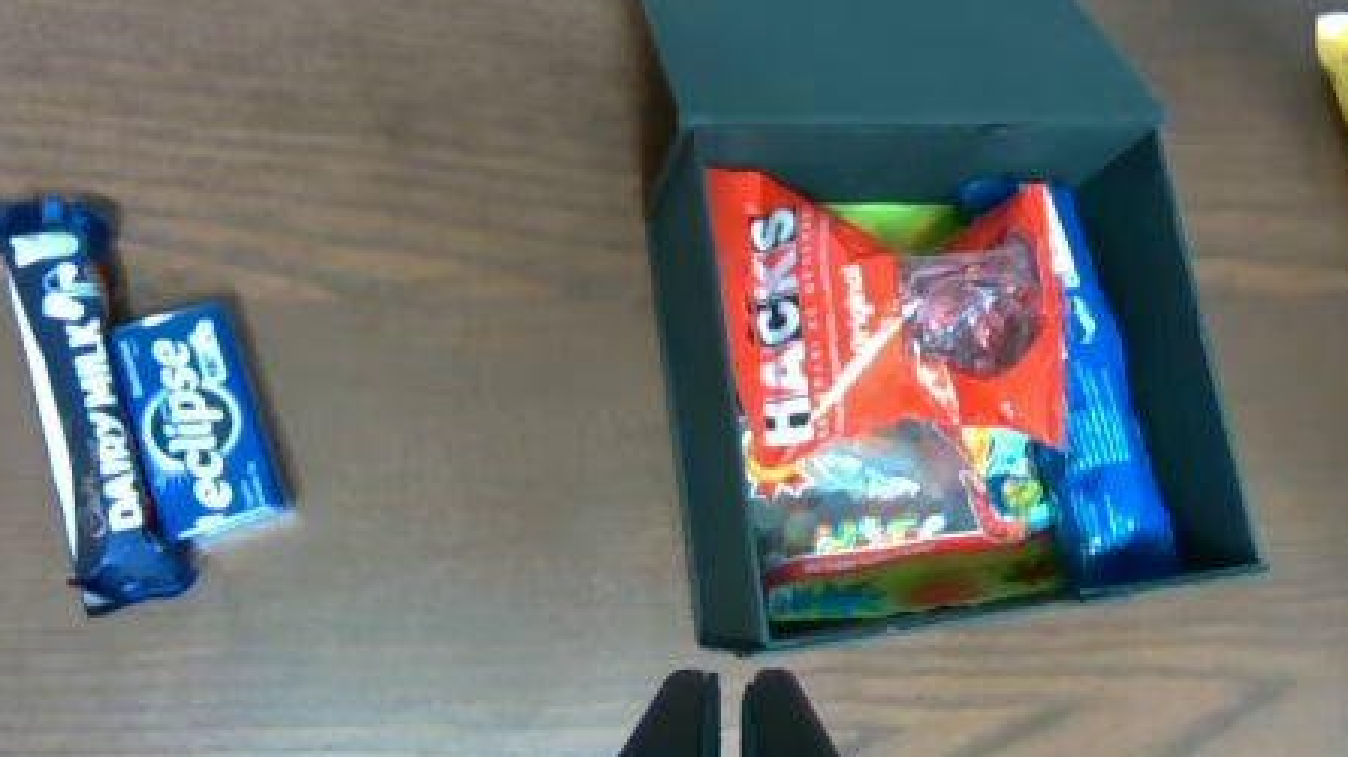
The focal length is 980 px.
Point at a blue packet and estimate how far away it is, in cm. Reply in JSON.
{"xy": [179, 348], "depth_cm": 33.8}
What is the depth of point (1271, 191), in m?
0.502
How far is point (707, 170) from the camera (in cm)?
35.6
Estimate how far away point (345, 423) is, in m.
0.369
